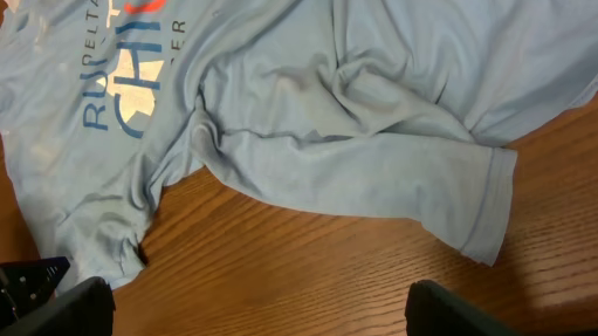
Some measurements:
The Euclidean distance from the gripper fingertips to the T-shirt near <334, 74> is 24 centimetres.
